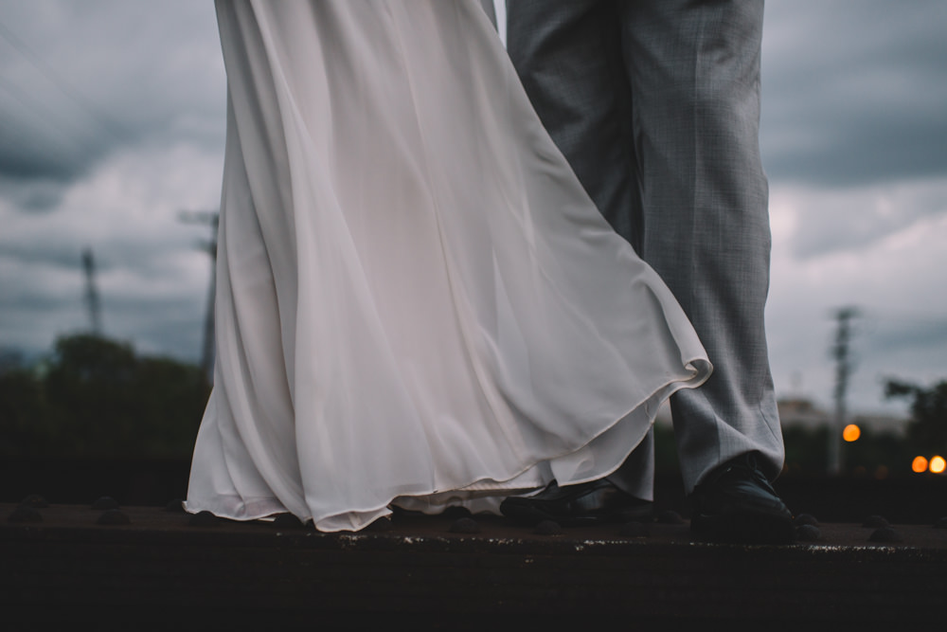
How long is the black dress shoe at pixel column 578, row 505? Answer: 28.0 centimeters.
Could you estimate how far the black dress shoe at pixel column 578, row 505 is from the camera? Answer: 177.3 centimeters.
